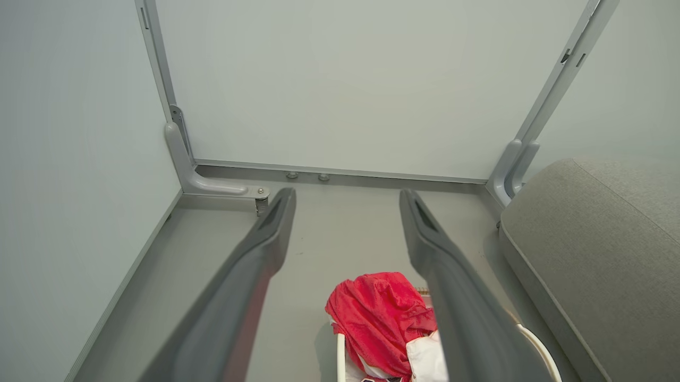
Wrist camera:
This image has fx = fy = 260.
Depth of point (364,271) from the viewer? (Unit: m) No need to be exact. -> Roughly 0.55 metres from the viewpoint.
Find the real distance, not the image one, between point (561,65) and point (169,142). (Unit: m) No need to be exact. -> ~0.95 metres
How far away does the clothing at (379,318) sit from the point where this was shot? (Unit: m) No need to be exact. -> Maybe 0.35 metres.
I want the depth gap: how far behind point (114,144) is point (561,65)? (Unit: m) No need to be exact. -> That's about 0.25 metres.
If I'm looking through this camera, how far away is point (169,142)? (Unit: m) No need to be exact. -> That's 0.53 metres.
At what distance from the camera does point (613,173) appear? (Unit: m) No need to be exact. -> I'd estimate 0.46 metres.
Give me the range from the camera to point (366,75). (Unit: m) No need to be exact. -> Roughly 0.61 metres from the viewpoint.
